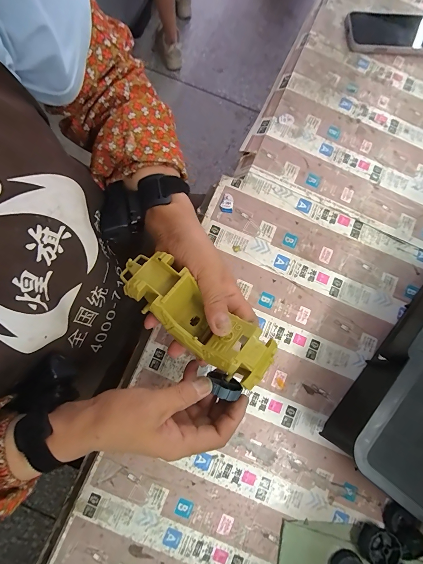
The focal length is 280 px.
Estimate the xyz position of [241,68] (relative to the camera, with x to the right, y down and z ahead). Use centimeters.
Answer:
(13.6, -101.0, 148.4)

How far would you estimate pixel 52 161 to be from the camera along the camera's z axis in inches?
9.01

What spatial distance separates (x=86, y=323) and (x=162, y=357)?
0.348ft

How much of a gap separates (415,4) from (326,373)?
699mm

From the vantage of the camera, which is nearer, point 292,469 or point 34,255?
point 34,255

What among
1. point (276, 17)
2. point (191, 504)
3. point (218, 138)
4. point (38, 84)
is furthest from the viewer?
point (276, 17)

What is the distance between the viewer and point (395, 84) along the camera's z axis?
0.526 metres

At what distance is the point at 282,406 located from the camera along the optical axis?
1.174ft

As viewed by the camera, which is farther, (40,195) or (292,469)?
(292,469)

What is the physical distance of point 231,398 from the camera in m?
0.265

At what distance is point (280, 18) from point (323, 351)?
190.3cm

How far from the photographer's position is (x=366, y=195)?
45.1 cm

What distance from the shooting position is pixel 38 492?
0.814 meters

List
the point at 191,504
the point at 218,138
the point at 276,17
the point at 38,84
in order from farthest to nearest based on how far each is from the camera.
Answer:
the point at 276,17 > the point at 218,138 > the point at 191,504 > the point at 38,84

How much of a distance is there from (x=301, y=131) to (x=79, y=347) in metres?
0.457

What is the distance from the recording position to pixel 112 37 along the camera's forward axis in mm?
298

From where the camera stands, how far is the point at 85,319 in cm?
31.5

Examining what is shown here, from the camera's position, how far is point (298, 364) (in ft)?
1.227

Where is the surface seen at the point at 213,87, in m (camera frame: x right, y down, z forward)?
(0.001, -0.887, 1.413)

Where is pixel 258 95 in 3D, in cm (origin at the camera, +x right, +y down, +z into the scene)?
(21.3, -85.1, 141.9)

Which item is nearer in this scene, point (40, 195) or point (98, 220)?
point (40, 195)

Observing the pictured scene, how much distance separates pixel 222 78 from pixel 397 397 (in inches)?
62.29

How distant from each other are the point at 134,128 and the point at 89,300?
18.4cm
